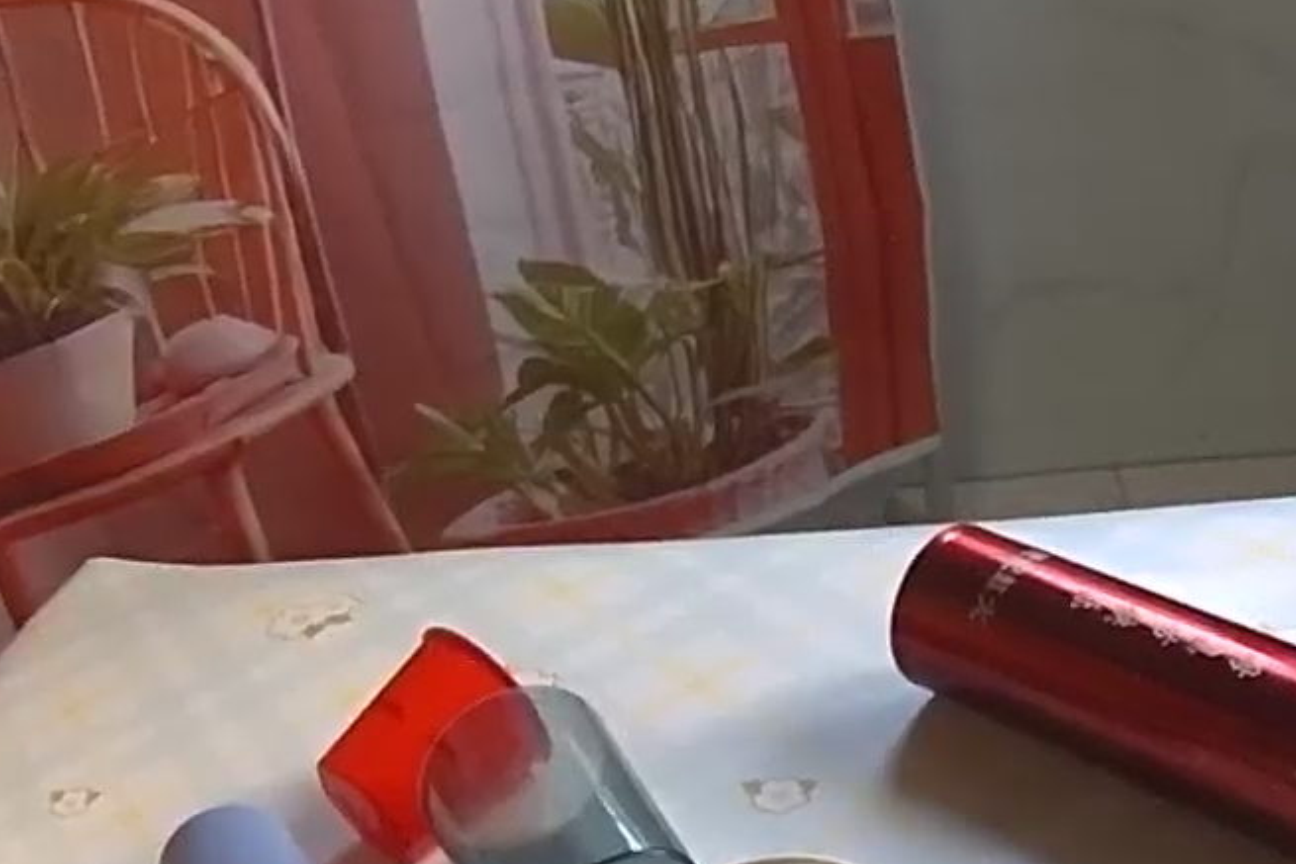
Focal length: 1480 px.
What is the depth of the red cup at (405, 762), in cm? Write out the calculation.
Physical size ≈ 7.8 cm
Edges: (354, 830), (489, 655)
Size in the image = sqrt((489 - 354)^2 + (830 - 655)^2) = 221 px
Distance from the camera = focal length * physical size / size in the image = 1480 * 7.8 / 221 = 52.2 cm
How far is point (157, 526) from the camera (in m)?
1.005
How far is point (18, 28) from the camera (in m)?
0.796
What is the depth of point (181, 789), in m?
0.560
